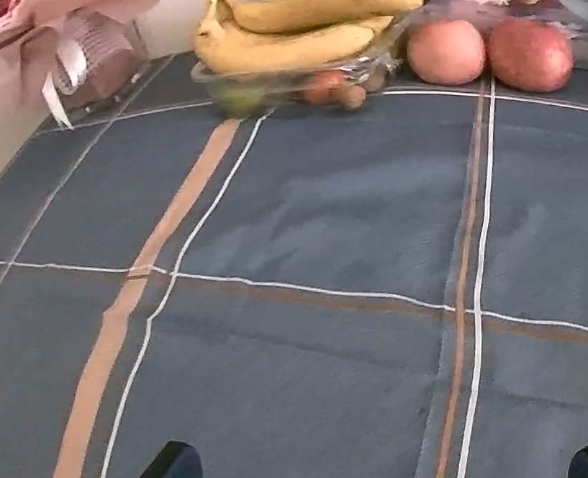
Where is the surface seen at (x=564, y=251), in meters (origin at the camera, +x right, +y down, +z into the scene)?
(0.158, 0.003, 0.225)

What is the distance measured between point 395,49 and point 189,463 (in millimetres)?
372

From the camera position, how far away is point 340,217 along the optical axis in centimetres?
28.6

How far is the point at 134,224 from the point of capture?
1.134 ft

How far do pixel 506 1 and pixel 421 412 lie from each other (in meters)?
0.38

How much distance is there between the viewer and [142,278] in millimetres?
302

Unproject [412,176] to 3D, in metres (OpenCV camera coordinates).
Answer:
(0.080, -0.045, 0.296)

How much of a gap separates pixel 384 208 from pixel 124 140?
31.4 cm

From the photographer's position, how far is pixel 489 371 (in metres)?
0.19

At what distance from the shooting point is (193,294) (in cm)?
27.8

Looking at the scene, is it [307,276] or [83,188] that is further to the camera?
[83,188]

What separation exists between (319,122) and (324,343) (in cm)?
20.4

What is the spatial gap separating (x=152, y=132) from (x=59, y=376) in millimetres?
267

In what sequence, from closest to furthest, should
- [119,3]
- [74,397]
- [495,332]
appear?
[495,332]
[74,397]
[119,3]

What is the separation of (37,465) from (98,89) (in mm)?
456

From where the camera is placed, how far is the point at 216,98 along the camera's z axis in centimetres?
39.7

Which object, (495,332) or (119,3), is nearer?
(495,332)

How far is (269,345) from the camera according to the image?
0.24 meters

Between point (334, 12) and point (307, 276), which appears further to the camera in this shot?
point (334, 12)

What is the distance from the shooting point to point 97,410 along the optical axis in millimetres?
242

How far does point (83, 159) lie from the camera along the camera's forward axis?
46.0 centimetres

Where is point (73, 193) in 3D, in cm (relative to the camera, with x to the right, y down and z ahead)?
(-22.9, -5.4, 41.6)

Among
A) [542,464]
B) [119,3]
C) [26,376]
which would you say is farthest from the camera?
[119,3]
